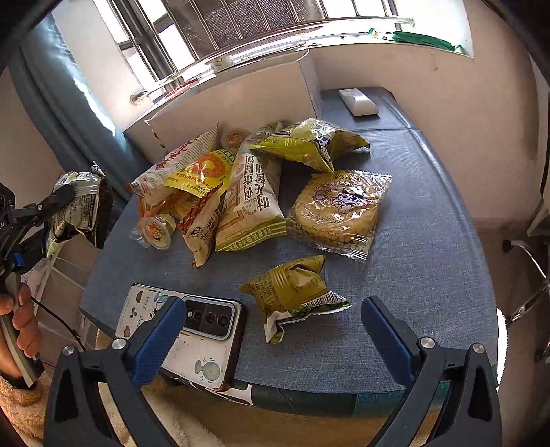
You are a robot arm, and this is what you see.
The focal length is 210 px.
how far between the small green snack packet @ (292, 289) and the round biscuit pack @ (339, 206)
About 8.5cm.
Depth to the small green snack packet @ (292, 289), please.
Looks like 12.6cm.
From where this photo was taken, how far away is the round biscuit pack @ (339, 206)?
I'd estimate 17.1cm.
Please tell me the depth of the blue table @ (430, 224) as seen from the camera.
The camera is 15.0cm from the blue table @ (430, 224).
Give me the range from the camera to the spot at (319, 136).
Approximately 18.1cm.
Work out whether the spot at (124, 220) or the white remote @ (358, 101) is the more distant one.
Probably the spot at (124, 220).
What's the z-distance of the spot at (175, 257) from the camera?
That's 23.1cm.
